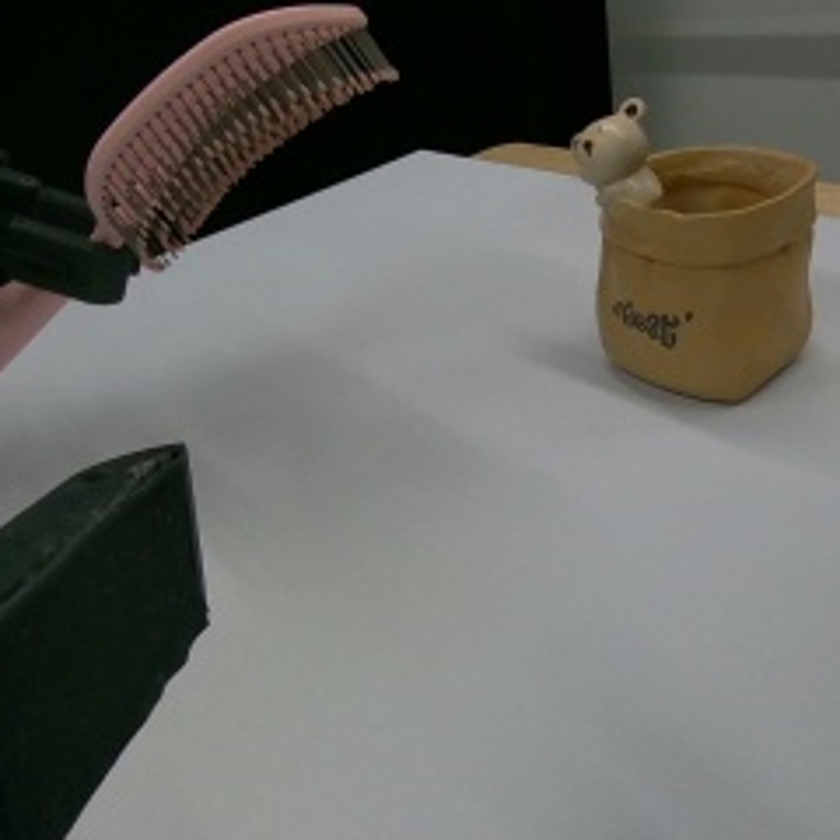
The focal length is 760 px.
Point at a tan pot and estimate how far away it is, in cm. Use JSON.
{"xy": [705, 264], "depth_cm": 25.9}
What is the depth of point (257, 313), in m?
0.453
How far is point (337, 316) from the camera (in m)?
0.428
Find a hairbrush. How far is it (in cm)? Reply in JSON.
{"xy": [292, 61], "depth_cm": 24.5}
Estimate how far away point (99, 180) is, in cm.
25.3
